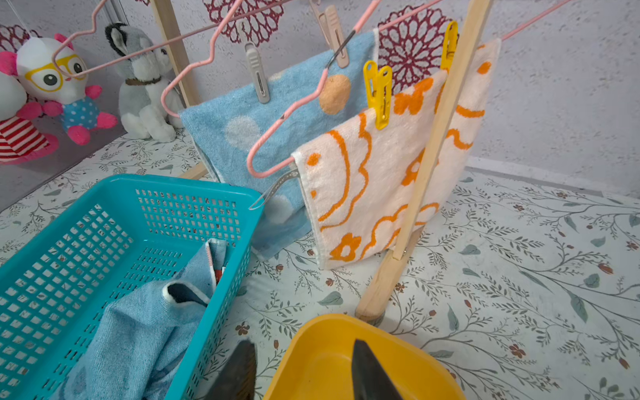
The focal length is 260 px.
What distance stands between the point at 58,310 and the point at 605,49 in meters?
0.84

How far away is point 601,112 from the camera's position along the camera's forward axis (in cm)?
47.4

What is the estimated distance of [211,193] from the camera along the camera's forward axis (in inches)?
14.18

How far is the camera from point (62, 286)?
31.0 centimetres

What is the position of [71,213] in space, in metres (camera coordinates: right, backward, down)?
(-0.330, -0.324, 0.017)

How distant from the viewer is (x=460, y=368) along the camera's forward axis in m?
0.30

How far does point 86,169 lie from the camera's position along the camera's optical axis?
57.1 centimetres

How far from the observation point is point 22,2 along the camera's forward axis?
50.8 centimetres

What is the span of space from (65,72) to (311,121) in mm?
585

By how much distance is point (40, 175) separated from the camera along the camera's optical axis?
0.58m

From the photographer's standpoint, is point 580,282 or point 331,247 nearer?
point 331,247

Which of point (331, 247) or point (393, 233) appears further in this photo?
point (393, 233)

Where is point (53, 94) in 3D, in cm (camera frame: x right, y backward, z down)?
(-57.3, -52.8, -21.2)

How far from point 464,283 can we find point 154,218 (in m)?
0.47

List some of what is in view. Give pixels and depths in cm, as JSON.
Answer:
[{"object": "yellow tray", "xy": [429, 384], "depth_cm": 25.8}]

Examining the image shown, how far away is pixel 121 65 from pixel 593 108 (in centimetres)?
90.6

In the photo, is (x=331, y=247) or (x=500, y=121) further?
(x=500, y=121)

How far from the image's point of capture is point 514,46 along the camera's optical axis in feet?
1.51
